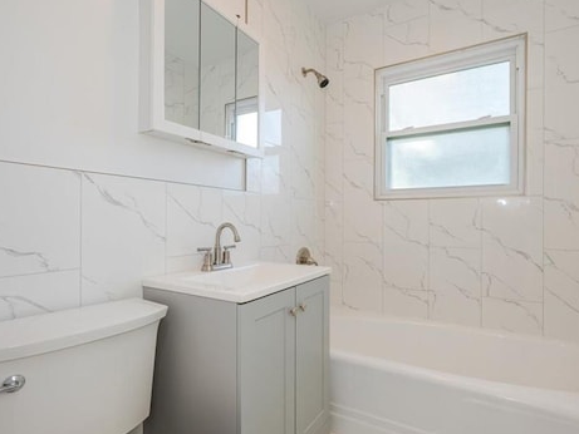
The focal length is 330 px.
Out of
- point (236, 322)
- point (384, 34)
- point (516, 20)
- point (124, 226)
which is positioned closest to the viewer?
point (236, 322)

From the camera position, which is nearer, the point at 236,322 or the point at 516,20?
the point at 236,322

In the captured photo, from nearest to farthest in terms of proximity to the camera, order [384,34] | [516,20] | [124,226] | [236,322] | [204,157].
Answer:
[236,322], [124,226], [204,157], [516,20], [384,34]

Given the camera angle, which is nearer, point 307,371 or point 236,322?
point 236,322

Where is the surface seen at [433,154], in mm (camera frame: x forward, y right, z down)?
(2234, 987, -423)

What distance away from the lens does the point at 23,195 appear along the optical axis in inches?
39.1

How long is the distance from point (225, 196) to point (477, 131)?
1.63 meters

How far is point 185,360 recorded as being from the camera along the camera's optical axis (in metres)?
1.14

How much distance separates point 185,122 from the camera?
4.60ft

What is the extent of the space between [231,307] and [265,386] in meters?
0.32

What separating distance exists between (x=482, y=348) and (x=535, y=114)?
4.57 feet

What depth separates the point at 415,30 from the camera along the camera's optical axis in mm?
2230

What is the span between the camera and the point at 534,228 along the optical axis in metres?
1.85

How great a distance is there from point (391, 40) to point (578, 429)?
2342 mm

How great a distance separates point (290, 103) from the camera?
2206 millimetres

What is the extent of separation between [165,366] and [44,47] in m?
1.09

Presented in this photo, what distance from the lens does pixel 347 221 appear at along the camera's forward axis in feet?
8.19

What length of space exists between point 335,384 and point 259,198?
1.07 metres

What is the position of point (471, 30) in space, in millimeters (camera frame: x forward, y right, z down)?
(2041, 1136, -1160)

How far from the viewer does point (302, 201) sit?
7.64 ft

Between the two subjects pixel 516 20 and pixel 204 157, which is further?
pixel 516 20

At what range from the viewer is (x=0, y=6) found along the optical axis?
96 centimetres

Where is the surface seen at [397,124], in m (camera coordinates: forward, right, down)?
(2.39, 0.78, -0.67)
